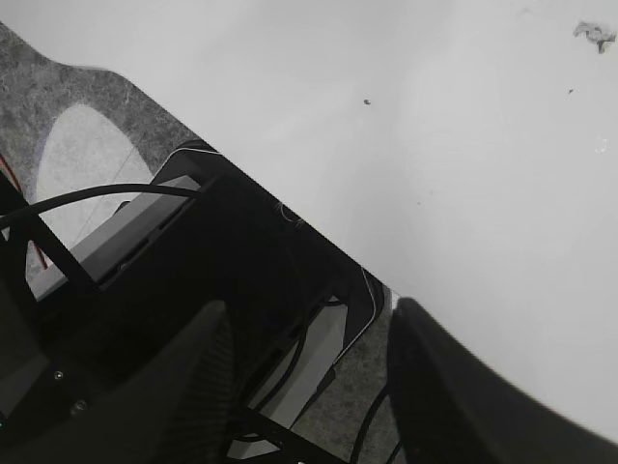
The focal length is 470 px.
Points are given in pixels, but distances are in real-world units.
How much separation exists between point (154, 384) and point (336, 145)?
252 millimetres

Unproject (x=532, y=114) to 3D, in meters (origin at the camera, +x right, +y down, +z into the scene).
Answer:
(0.139, -0.062, 0.299)

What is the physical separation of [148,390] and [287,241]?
29.71 inches

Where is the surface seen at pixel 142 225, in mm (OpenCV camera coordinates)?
(-269, 19, 760)

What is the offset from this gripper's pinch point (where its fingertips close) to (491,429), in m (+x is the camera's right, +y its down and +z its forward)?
(0.026, 0.004, -0.055)

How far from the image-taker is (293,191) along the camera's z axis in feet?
1.069

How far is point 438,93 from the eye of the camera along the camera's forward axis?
0.305 metres

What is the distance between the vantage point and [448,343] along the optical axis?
0.306ft

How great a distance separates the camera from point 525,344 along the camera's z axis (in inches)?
12.49

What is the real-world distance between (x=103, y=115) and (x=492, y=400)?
3.862 ft

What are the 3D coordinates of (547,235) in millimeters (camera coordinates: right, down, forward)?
(152, 14, 307)

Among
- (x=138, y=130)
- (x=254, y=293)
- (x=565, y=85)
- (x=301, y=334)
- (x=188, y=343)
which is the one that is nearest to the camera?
(x=188, y=343)

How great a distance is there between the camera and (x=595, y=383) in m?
0.314

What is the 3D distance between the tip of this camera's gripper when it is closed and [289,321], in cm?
60.5

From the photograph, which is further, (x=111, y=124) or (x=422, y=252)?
(x=111, y=124)

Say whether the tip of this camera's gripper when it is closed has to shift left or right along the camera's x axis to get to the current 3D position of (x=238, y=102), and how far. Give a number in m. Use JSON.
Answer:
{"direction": "left", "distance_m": 0.048}

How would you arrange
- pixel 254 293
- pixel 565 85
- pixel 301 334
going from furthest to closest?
1. pixel 301 334
2. pixel 254 293
3. pixel 565 85

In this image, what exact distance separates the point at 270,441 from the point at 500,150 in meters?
0.318

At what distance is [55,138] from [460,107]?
1.091m

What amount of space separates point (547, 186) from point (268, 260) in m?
0.505

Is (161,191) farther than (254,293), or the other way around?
(254,293)

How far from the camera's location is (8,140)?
45.37 inches

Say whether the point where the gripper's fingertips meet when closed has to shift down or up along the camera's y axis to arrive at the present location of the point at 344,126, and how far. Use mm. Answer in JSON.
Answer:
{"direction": "up", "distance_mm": 84}

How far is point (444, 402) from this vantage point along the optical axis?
7.6cm

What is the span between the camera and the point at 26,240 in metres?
0.429

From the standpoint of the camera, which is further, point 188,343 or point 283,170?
point 283,170

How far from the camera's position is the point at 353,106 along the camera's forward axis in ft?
1.026
